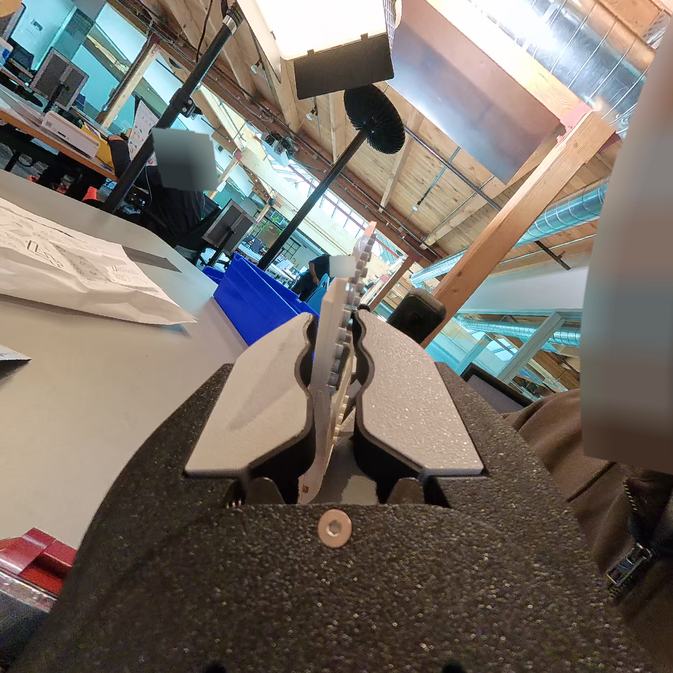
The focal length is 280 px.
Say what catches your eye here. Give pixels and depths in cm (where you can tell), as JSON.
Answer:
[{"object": "plate", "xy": [333, 345], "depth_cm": 11.1}, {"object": "printed paper bag", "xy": [72, 269]}]

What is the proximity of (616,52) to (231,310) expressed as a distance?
2.08 metres

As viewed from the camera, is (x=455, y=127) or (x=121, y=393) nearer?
(x=121, y=393)

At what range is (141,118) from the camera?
2.18 m

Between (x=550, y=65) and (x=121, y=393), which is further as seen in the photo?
(x=550, y=65)

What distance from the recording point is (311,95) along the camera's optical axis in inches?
26.61

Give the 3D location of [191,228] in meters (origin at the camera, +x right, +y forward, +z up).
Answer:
(-0.999, 1.946, 0.743)

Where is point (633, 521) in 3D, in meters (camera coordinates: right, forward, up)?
(0.218, 0.207, -0.136)

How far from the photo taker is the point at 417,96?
1.95 m

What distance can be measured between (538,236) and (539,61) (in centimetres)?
142.8

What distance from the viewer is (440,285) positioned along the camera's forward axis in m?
1.87

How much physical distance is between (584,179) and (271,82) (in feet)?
17.00

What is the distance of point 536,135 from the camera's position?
193.9 centimetres

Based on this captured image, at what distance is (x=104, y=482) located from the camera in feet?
0.50

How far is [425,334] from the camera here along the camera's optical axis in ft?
0.96

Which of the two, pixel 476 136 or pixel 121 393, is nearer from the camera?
pixel 121 393

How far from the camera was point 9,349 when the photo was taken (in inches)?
6.96

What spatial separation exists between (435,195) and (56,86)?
4.56m
